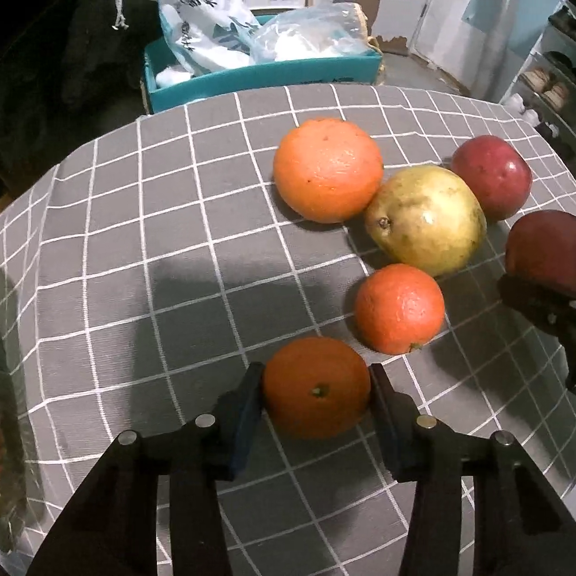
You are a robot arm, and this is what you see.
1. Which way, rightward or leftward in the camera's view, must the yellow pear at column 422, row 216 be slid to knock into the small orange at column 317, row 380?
leftward
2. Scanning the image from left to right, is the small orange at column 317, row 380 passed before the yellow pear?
yes
